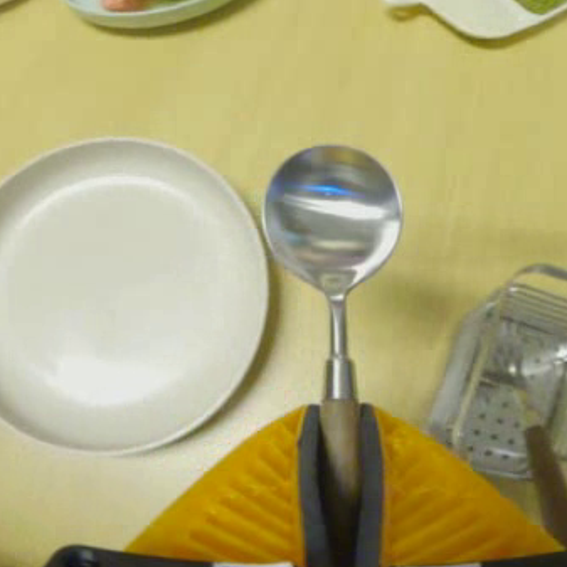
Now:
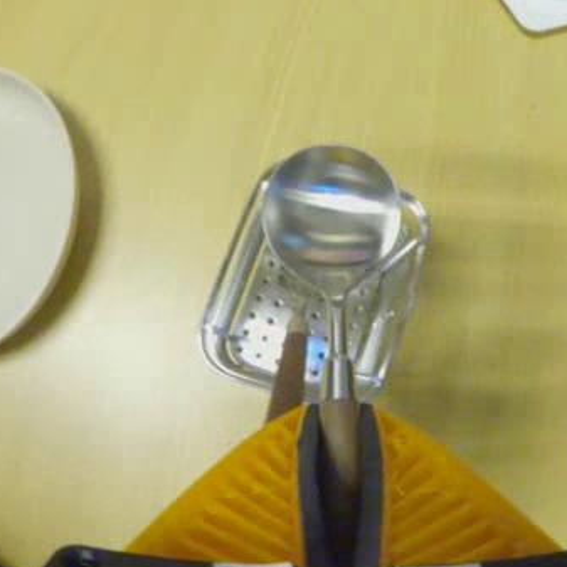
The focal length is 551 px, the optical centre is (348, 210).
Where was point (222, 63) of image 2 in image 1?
[395, 150]
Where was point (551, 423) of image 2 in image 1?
out of view
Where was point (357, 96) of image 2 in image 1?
[527, 189]
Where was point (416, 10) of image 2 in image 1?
out of view
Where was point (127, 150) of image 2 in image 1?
hidden
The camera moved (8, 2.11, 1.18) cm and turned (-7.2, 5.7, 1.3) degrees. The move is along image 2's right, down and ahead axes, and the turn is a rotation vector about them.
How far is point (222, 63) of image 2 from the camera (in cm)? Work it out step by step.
Same point in image 1: (395, 150)
Lens distortion: too large to triangulate
Depth by eye ≈ 36.0 cm
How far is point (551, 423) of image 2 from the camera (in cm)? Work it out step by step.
Same point in image 1: out of view, so can't triangulate
Depth by eye ≈ 30.4 cm
